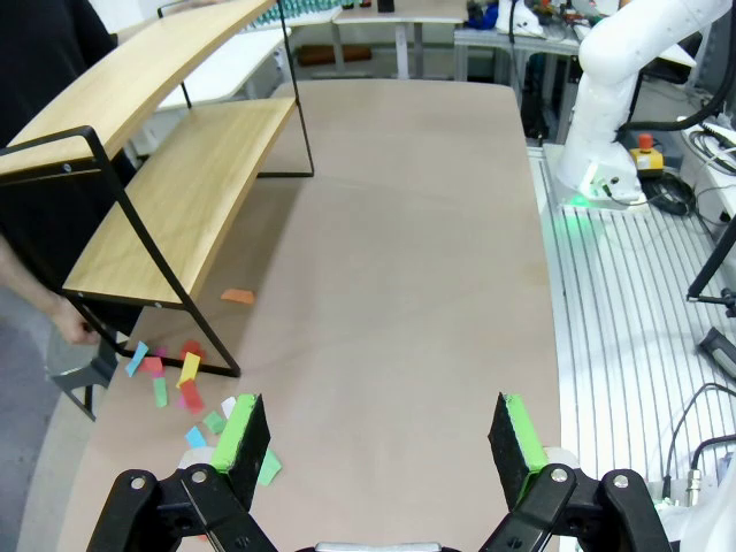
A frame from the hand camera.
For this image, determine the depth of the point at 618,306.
68.3 centimetres.
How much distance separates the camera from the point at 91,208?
63.2 centimetres.
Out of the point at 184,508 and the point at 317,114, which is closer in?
The point at 184,508.
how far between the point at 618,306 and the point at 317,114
74.4 centimetres.
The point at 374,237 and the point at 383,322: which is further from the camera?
The point at 374,237.
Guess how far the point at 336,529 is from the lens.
38.4 centimetres.
